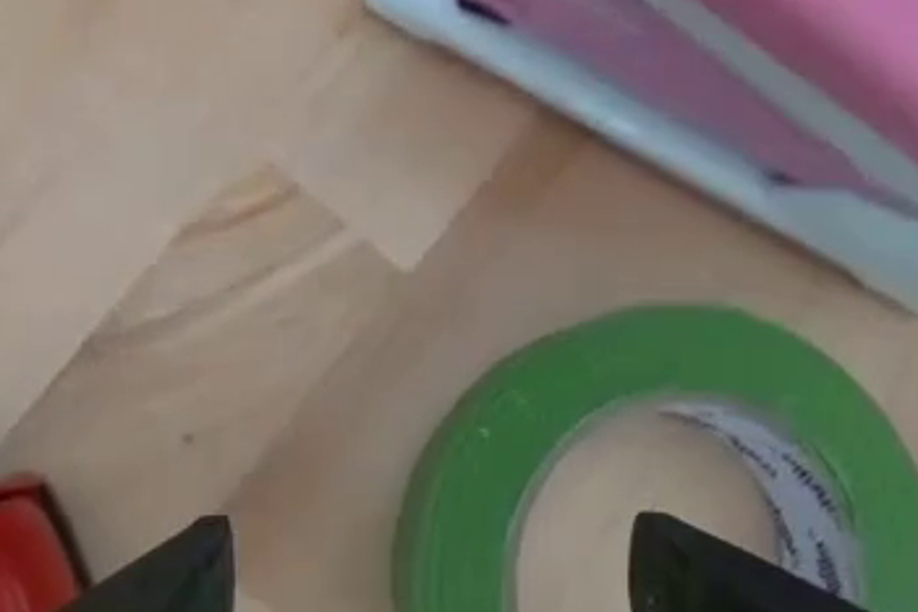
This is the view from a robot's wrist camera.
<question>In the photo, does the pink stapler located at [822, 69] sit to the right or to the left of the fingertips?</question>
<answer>Right</answer>
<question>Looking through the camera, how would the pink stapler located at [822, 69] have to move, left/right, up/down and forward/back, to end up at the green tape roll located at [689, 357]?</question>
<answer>1.3 centimeters left, then 5.0 centimeters down, then 2.8 centimeters forward</answer>
